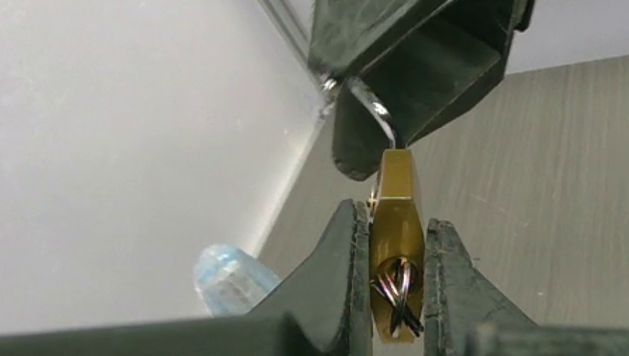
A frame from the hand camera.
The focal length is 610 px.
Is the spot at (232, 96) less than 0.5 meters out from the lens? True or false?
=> false
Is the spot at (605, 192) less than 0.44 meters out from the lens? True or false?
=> false
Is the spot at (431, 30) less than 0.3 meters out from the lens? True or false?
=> true
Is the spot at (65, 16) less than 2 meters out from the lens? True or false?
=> true
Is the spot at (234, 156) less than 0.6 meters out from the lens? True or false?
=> false
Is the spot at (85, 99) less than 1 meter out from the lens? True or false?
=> true
